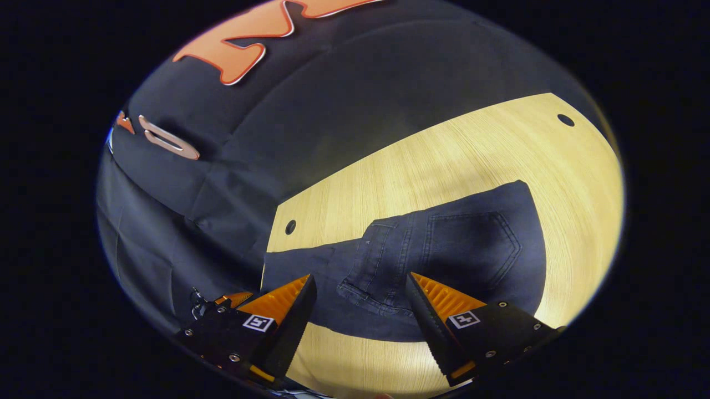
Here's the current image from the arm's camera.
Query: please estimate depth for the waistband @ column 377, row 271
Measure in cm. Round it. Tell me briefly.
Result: The depth of the waistband @ column 377, row 271 is 23 centimeters.
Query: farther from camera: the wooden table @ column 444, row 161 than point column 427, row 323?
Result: yes
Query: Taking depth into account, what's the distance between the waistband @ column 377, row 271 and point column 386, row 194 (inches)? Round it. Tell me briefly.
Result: Going straight from the waistband @ column 377, row 271 to point column 386, row 194 covers 7 inches.
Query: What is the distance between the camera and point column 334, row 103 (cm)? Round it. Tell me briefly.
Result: Along the camera's viewing axis, point column 334, row 103 is 29 centimeters out.
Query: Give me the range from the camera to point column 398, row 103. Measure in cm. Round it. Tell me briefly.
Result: From where the picture was taken, point column 398, row 103 is about 30 centimeters away.
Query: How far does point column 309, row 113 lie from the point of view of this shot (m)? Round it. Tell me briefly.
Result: Point column 309, row 113 sits 0.31 meters from the camera.
